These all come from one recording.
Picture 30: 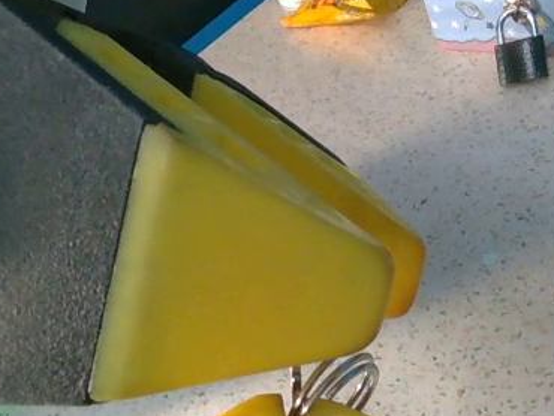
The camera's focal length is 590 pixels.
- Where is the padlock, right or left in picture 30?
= right
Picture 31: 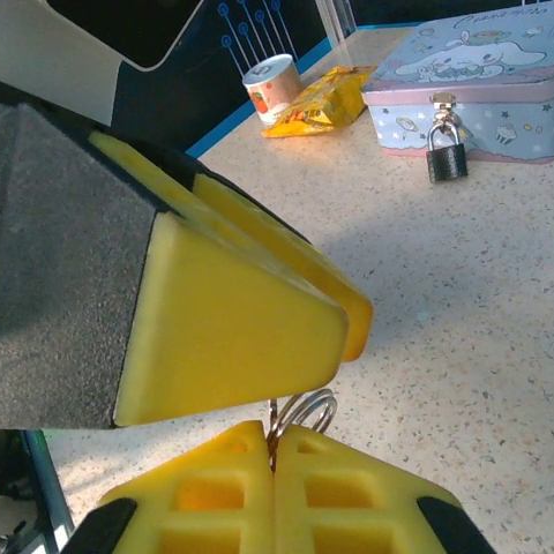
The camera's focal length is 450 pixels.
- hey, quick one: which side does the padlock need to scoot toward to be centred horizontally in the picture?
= left
